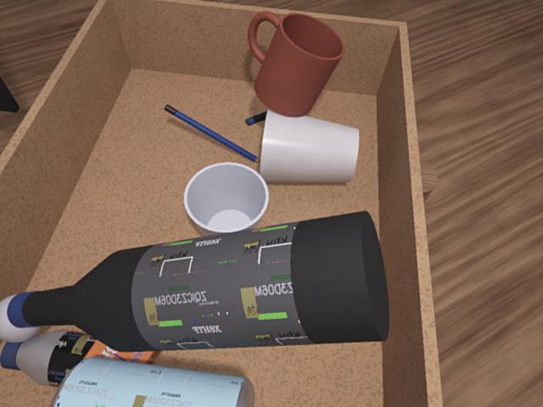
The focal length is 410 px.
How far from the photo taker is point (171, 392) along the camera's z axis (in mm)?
256

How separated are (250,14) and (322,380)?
0.449 meters

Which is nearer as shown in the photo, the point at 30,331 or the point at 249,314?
the point at 249,314

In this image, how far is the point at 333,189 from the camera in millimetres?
525

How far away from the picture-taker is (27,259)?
0.434 m

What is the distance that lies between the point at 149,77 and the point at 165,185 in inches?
8.17

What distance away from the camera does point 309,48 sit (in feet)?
1.558

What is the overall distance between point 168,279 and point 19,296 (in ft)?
0.570

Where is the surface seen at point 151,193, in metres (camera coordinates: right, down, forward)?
(-0.150, -0.012, 0.511)

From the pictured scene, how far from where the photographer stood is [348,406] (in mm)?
388

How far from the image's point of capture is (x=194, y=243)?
26.9 cm

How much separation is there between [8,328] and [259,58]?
370 millimetres

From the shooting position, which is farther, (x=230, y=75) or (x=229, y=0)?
(x=229, y=0)

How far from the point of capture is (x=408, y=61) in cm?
48.7

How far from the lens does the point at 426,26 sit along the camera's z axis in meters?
0.729

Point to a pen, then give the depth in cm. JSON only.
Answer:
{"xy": [210, 133], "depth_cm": 52.0}

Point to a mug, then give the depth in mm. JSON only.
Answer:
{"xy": [291, 66], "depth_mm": 418}

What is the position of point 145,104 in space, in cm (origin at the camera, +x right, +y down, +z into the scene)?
(-18.3, -14.4, 59.5)

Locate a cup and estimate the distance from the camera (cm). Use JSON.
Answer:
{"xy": [307, 150], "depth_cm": 46.0}

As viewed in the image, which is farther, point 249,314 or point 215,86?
point 215,86
